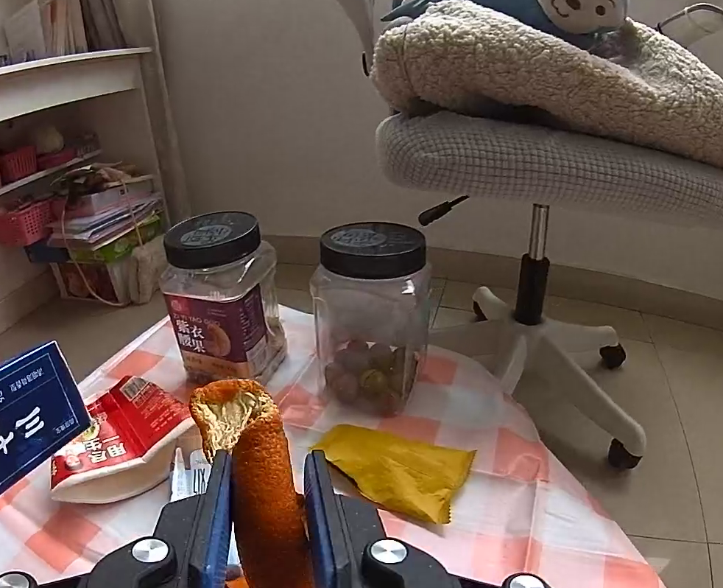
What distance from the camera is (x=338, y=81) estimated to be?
3.697 feet

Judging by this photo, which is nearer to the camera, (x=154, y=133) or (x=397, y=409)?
(x=397, y=409)

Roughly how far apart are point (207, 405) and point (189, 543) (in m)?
0.063

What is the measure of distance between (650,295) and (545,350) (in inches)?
25.61

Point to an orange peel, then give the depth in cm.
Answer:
[266, 499], 9.7 cm

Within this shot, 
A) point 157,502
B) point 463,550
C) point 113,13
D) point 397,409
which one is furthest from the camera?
point 113,13

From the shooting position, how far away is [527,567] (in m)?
0.265

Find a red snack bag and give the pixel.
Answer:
(118, 448)

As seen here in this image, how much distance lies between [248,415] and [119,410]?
307 mm

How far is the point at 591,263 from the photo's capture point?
115.8cm

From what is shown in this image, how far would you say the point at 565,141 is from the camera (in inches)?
15.86

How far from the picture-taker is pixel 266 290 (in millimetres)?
437

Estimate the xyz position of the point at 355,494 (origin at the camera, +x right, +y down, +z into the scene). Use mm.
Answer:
(0, 157, 334)

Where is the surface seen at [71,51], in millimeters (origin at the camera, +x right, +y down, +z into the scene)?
(-828, -792, 1046)

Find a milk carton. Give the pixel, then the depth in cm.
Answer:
[188, 474], 30.8 cm

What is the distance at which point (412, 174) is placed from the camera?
439 mm

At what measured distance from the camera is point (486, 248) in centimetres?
124.1

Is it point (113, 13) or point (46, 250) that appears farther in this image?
point (46, 250)

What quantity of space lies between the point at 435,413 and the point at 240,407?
1.051ft

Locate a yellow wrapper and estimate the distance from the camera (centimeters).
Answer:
(391,470), 33.8 centimeters

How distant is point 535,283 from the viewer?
2.382 feet
